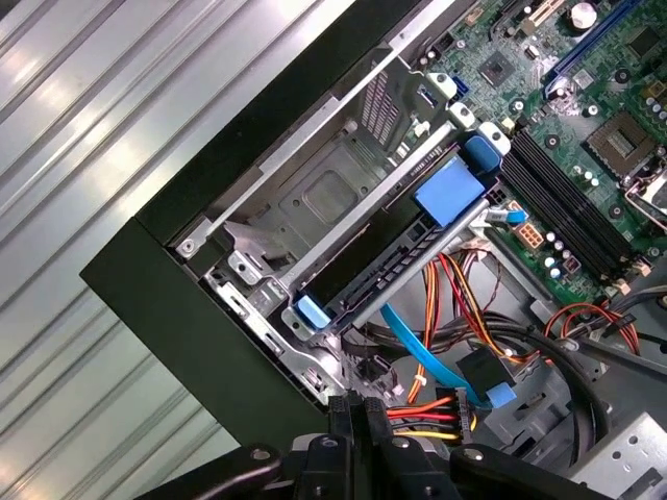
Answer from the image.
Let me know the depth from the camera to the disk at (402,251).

19.4 centimeters.

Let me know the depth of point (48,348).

35.4 centimeters.

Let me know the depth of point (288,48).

34.4 centimeters.

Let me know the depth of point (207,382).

17.6 centimeters.

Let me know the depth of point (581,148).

32.3 centimeters.

